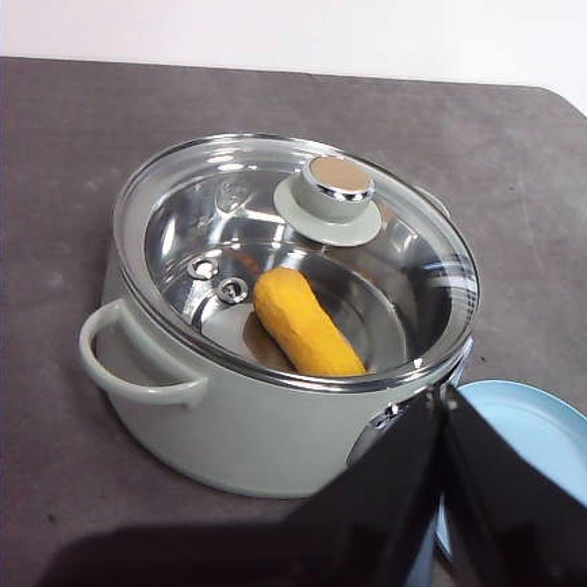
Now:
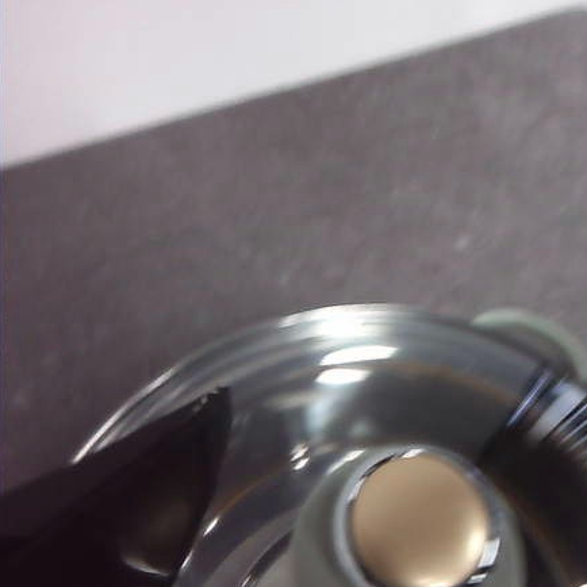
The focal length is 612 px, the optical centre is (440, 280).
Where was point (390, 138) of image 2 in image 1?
[374, 123]
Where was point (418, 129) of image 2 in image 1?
[396, 123]
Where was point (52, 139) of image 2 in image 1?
[138, 53]
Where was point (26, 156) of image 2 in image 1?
[117, 58]
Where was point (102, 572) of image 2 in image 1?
on the gripper
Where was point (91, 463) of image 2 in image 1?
on the gripper
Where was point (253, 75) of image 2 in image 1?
[288, 55]
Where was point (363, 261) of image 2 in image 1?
hidden
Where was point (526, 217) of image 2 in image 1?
[455, 193]
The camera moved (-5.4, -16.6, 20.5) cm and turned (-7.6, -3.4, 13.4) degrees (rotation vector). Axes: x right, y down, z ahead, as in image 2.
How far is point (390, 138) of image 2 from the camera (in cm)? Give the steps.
In image 1: (374, 123)
Lens distortion: small
With the camera's turn undone = (374, 123) rotated by (7.6, 3.4, -13.4) degrees = (363, 51)
Shift in y = 51 - 138 = -87 px
Pixels from centre = 51 - 280 = -229 px
Depth = (focal length * move down - pixels from centre * move ahead) / shift = (612 * (-16.6) - (-229) * 20.5) / (-87) = (-10159.2 - (-4694.5)) / (-87) = -5464.7 / (-87) = 62.8 cm
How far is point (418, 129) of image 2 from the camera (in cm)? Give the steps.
In image 1: (396, 123)
Lens distortion: small
With the camera's turn undone = (396, 123) rotated by (7.6, 3.4, -13.4) degrees = (385, 46)
Shift in y = 46 - 129 = -83 px
Pixels from centre = 46 - 280 = -234 px
Depth = (focal length * move down - pixels from centre * move ahead) / shift = (612 * (-16.6) - (-234) * 20.5) / (-83) = (-10159.2 - (-4797)) / (-83) = -5362.2 / (-83) = 64.6 cm
